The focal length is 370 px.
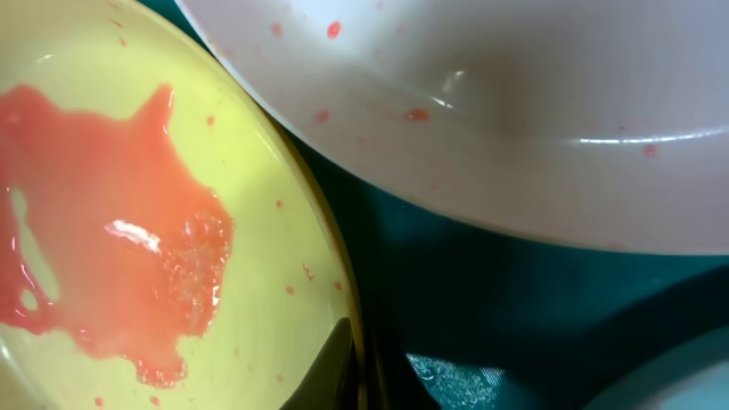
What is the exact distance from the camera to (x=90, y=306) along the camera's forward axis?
0.445 feet

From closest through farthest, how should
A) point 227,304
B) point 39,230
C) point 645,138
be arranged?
point 645,138
point 227,304
point 39,230

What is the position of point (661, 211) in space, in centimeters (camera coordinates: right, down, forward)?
(5.3, 0.1, 6.4)

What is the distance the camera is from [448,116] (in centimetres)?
8.4

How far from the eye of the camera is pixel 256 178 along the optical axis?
4.09 inches

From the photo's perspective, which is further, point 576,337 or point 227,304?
point 227,304

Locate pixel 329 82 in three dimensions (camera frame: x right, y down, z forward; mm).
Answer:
(-7, -28, 84)

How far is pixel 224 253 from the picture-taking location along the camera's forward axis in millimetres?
112

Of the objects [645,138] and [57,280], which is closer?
[645,138]

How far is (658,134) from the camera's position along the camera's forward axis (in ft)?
0.231

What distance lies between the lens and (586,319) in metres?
0.087

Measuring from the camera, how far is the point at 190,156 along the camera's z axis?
0.363 ft

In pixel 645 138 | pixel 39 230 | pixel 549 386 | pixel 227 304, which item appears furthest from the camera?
pixel 39 230

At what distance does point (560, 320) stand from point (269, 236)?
0.079 m

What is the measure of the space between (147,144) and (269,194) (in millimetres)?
46

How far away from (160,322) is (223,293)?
0.099 ft

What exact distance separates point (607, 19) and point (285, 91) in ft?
0.210

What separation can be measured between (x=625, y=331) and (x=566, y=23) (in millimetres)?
70

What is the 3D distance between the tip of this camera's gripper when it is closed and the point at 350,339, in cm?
1.5

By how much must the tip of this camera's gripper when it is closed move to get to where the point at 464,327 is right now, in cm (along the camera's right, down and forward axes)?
(2.7, -0.2, 0.2)

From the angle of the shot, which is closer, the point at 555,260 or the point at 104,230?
the point at 555,260

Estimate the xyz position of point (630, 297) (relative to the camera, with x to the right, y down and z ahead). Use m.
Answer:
(0.061, 0.021, 0.083)

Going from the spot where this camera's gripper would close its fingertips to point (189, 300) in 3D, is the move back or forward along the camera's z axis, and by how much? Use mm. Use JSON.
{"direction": "forward", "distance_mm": 24}

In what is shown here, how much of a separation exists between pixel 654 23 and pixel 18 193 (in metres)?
0.196

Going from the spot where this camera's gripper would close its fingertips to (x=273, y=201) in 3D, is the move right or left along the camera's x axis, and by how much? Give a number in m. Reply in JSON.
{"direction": "left", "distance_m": 0.024}

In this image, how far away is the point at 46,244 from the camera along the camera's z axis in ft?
0.451

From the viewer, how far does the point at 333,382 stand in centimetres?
6.3
